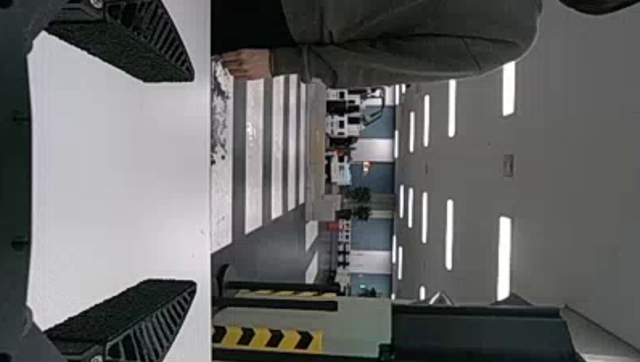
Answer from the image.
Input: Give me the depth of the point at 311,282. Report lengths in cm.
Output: That's 749.8 centimetres.
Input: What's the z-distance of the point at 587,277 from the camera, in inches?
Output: Depth: 99.2 inches.
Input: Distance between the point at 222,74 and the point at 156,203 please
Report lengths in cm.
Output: Best guess: 231.6 centimetres.
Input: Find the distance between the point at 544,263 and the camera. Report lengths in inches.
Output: 122.7 inches from the camera.
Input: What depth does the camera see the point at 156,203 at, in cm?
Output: 46.3 centimetres or so.
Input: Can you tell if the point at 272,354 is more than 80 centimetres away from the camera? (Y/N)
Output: Y
